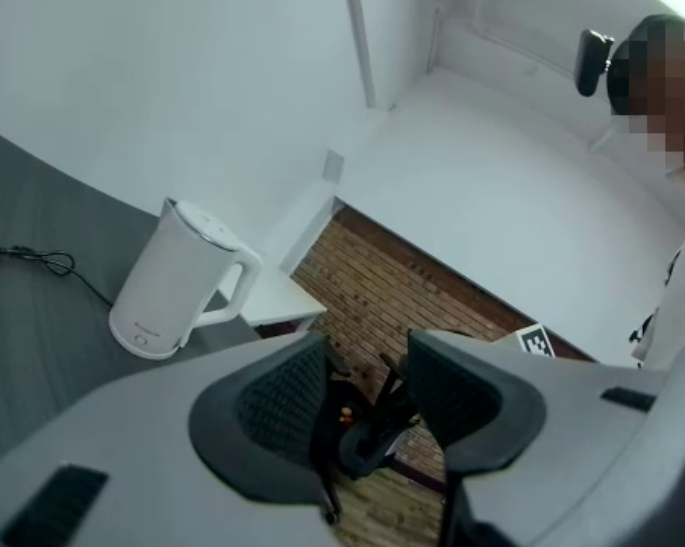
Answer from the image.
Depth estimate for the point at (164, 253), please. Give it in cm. 30.5 cm
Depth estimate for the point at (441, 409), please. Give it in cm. 8.5 cm
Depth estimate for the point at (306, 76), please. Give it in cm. 85.3 cm
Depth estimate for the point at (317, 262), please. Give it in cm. 169.7 cm
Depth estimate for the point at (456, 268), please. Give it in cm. 134.9 cm
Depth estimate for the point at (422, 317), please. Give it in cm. 150.0 cm
